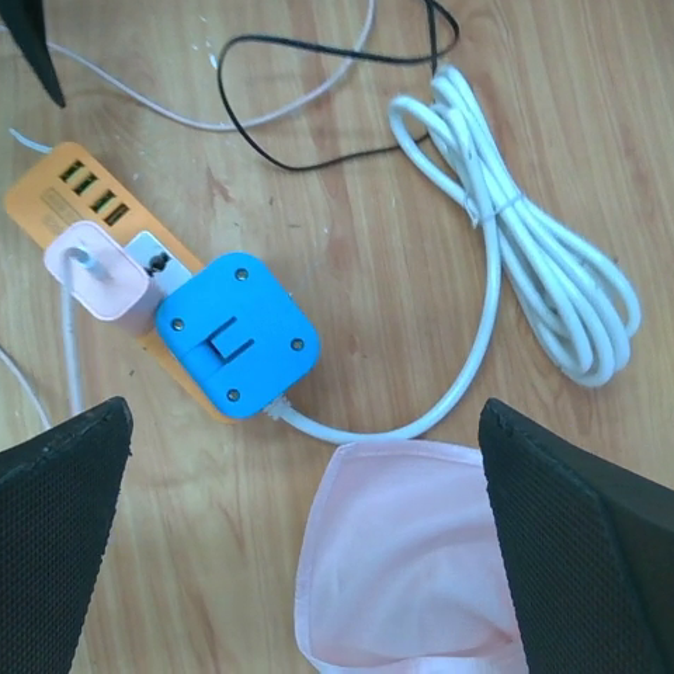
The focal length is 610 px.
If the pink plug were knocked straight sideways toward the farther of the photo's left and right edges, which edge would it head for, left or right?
right
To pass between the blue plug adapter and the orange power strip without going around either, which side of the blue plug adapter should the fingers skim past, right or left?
left
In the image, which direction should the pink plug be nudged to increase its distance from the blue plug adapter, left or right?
left
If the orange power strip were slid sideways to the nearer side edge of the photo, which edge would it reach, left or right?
left
